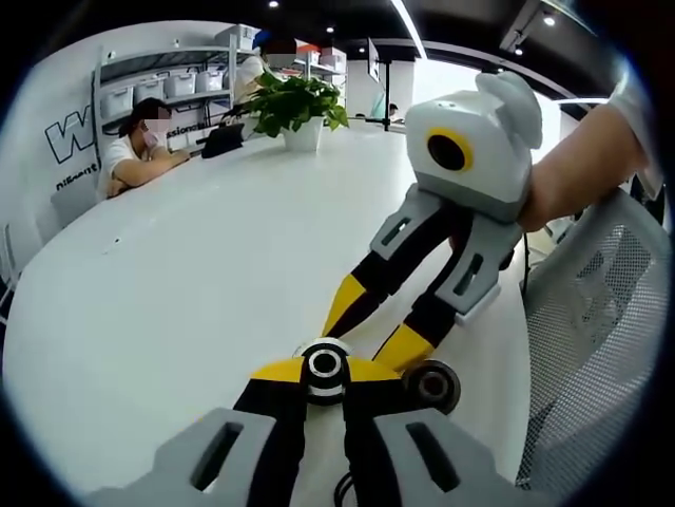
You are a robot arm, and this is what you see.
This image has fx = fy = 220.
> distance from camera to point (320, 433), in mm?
About 101 millimetres from the camera.
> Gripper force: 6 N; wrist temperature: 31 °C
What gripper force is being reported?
6 N
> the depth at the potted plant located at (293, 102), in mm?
About 572 millimetres.
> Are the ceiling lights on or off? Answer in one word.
On
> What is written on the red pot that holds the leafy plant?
The pot is white, not red.
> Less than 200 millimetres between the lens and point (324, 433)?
Yes.
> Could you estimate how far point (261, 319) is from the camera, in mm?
About 169 millimetres from the camera.
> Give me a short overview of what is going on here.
Two grippers with yellow and black fingers are working over a large white table, with small round metal parts between and beside them. One gripper is held by a person's hand on the right. Further back there are a leafy plant, a person leaning on the table and shelves with storage boxes.
